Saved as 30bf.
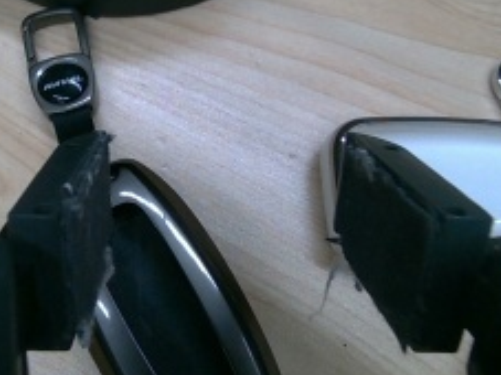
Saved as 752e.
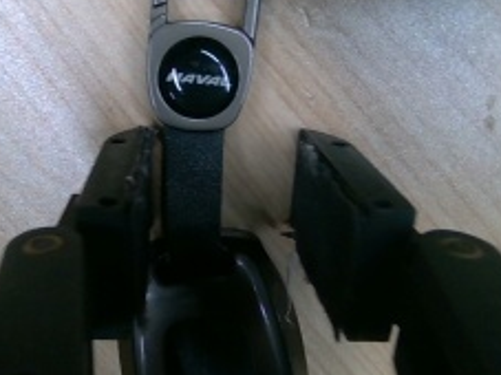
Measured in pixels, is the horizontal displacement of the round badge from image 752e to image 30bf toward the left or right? Left.
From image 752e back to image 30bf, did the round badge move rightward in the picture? No.
